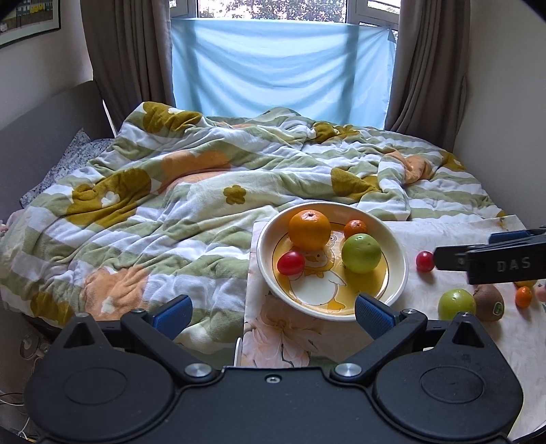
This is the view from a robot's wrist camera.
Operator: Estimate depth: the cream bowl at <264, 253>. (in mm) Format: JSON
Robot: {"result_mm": 318}
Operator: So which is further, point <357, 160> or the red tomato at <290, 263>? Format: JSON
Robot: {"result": "point <357, 160>"}
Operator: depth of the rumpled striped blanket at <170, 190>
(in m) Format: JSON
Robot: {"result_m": 0.744}
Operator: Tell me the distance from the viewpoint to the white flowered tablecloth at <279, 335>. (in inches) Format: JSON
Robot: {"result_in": 10.5}
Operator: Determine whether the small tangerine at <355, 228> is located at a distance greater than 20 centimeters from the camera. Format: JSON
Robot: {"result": true}
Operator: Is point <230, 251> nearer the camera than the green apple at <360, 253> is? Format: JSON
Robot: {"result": false}
